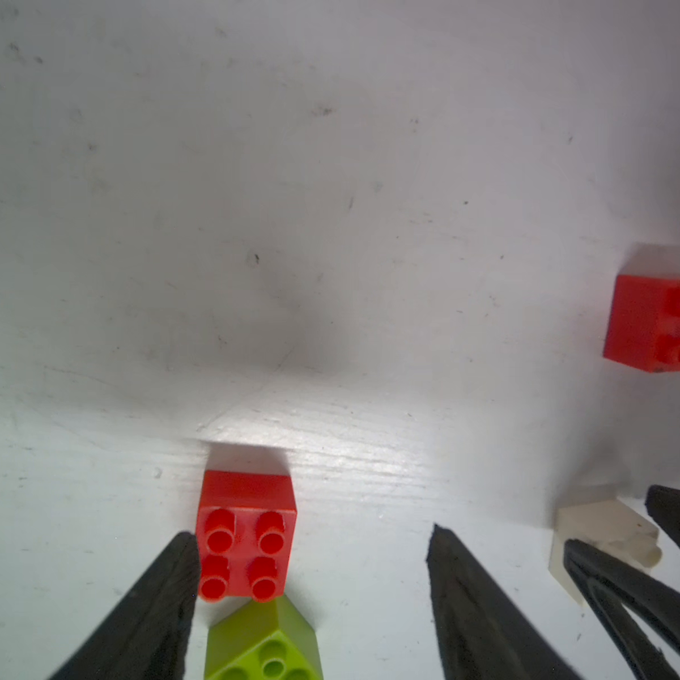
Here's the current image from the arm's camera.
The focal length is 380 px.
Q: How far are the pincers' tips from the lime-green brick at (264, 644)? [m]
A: The lime-green brick at (264, 644) is 0.070 m away.
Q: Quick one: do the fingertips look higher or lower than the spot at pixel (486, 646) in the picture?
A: In the picture, the fingertips appear higher than the spot at pixel (486, 646).
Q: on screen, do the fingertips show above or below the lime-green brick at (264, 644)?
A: The fingertips appear above the lime-green brick at (264, 644) in the image.
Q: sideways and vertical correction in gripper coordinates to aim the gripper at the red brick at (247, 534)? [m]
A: It's 0.023 m left and 0.022 m down in the gripper's frame.
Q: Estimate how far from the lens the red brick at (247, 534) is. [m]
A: About 0.124 m from the camera.
